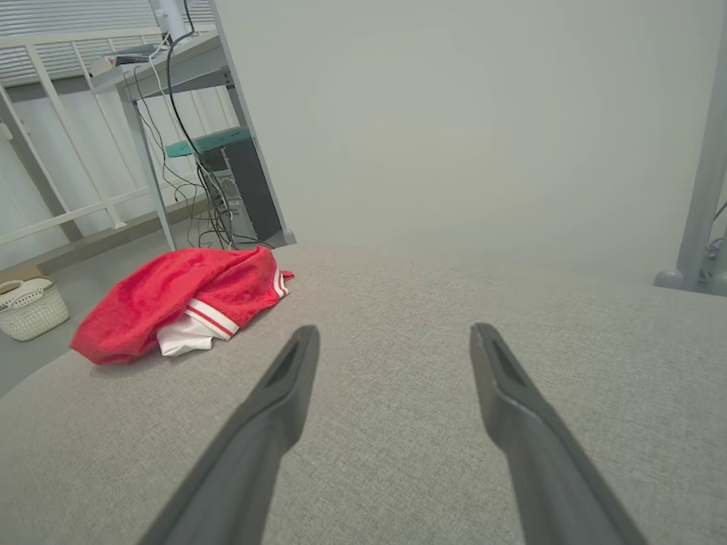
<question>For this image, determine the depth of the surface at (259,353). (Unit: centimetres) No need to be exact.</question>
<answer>35 centimetres</answer>
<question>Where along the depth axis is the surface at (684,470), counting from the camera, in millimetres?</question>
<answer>172 millimetres</answer>
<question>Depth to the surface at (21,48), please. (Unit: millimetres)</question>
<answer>1634 millimetres</answer>
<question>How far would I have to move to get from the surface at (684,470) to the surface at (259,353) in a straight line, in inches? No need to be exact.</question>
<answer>12 inches</answer>
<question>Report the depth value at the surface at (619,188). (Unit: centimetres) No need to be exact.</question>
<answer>55 centimetres</answer>
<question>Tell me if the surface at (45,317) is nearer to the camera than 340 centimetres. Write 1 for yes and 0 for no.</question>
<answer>1</answer>
